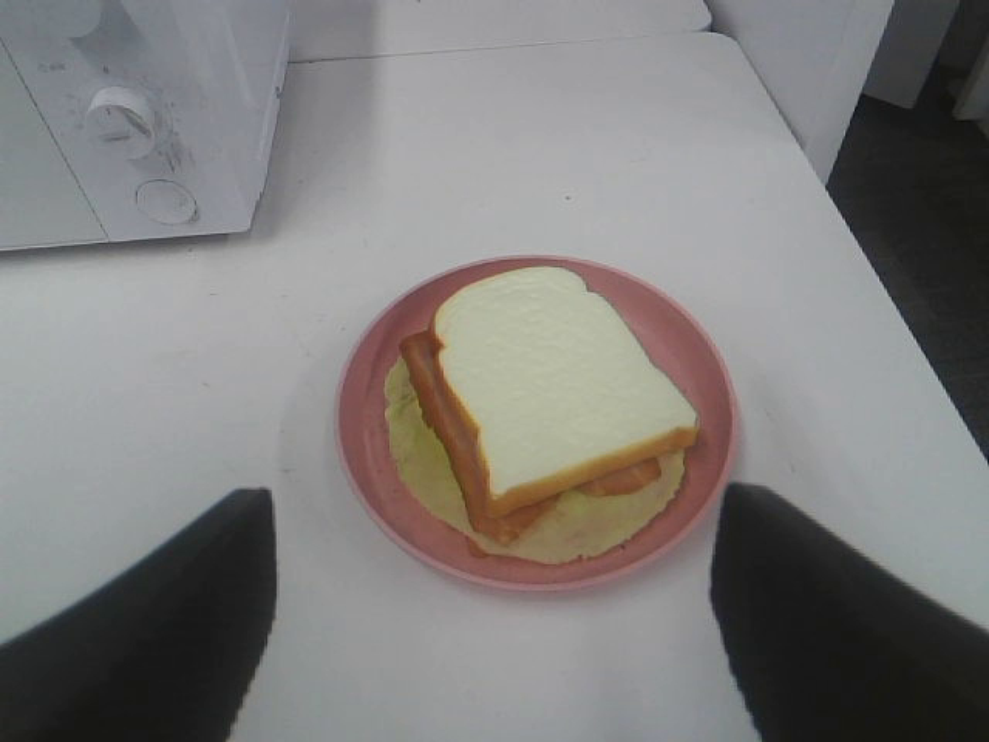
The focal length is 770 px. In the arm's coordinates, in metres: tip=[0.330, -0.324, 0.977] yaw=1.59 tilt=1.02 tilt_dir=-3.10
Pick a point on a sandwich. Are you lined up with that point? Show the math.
Sandwich: at (540, 385)
Going straight down, the gripper lands: below the picture
Offset right in the picture ~ 0.021 m
Offset up in the picture ~ 0.165 m
Picture right, in the arm's axes = (cos(yaw), sin(yaw)) = (cos(1.59), sin(1.59)) = (-0.019, 1.000)
Picture up, in the arm's axes = (-sin(yaw), cos(yaw)) = (-1.000, -0.019)
Move = offset right * picture right + offset up * picture up = 0.021 * (-0.019, 1.000) + 0.165 * (-1.000, -0.019) = (-0.165, 0.018) m
Goal = tip + move = (0.330, -0.324) + (-0.165, 0.018) = (0.165, -0.306) m
Distance to move = sqrt((-0.165)**2 + 0.018**2) = 0.166 m
Lined up (within 0.02 m)? 0.166 >= 0.02, so no
